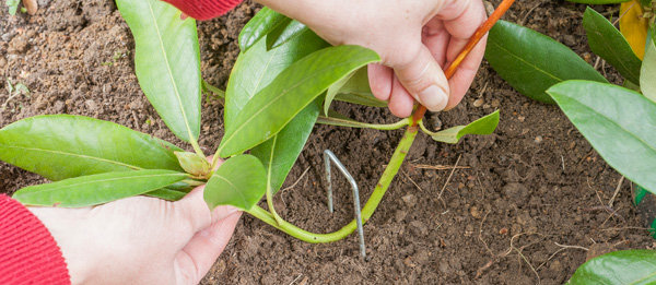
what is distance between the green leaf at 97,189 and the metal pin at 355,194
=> 15.4 cm
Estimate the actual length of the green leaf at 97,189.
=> 9.3 cm
